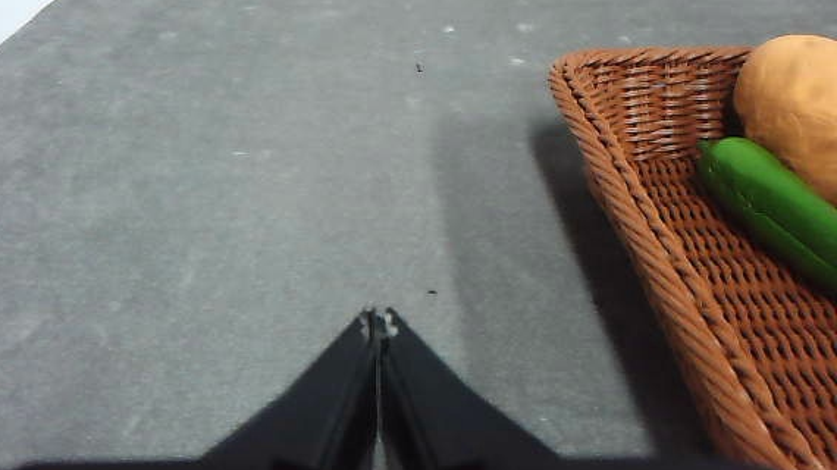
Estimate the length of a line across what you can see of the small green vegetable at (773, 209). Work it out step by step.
Physical span ≈ 3.1 cm
Endpoints: (753, 234), (800, 179)
Apparent span = √((800 - 753)² + (234 - 179)²) = 72 px
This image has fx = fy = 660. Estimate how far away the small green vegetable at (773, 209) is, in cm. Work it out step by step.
Distance from the camera = focal length × physical span / apparent span = 660 × 3.1 / 72 = 28.4 cm
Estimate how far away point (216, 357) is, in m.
0.271
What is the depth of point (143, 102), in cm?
45.6
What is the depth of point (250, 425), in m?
0.088
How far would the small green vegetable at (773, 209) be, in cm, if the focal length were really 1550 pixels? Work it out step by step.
Distance from the camera = focal length × physical span / apparent span = 1550 × 3.1 / 72 = 66.7 cm
